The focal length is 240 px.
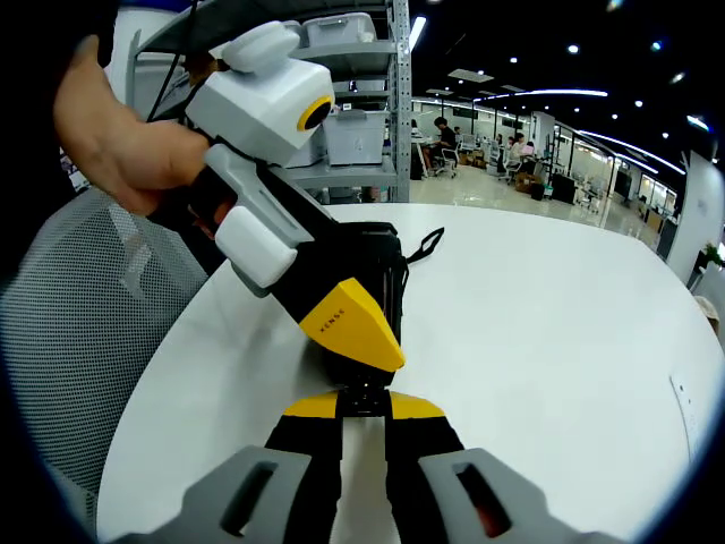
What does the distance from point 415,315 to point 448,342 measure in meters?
0.039

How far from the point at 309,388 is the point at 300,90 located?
176 millimetres

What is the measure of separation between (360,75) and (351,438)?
1.449 m

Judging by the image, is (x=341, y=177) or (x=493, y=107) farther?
(x=493, y=107)

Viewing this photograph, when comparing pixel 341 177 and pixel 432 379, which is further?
pixel 341 177

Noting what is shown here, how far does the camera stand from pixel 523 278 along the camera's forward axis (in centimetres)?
24.1

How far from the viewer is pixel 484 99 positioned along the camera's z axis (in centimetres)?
430.7

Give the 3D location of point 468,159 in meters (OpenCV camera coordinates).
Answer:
(2.401, -2.868, 4.790)

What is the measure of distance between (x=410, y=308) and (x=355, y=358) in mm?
114

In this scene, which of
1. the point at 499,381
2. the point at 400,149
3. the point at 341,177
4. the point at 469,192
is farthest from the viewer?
the point at 469,192

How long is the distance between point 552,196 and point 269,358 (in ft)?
17.059

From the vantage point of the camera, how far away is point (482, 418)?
122 mm

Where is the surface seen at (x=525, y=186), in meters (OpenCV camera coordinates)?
(2.926, -1.740, 3.485)

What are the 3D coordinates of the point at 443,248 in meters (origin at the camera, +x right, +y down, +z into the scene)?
(0.099, -0.041, 0.296)

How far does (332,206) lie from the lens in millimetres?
441

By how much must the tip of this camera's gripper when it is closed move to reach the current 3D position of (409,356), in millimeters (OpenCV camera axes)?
(27, -6, 42)

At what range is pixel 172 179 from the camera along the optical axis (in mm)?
79

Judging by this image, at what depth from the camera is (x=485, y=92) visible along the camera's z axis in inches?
163.23

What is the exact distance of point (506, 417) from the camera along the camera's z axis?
0.119 meters

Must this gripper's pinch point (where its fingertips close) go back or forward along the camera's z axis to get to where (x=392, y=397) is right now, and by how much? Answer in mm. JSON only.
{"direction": "back", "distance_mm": 30}

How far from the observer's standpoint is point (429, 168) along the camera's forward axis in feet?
12.632

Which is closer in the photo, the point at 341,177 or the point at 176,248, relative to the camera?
the point at 176,248

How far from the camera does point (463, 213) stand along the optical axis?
40.4 centimetres

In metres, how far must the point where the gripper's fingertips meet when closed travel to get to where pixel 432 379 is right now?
0.049

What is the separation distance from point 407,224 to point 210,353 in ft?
1.016

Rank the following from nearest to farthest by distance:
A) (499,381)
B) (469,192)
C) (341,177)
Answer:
(499,381) → (341,177) → (469,192)

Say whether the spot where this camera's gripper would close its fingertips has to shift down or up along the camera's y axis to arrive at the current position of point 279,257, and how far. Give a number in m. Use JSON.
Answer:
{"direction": "up", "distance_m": 0.071}
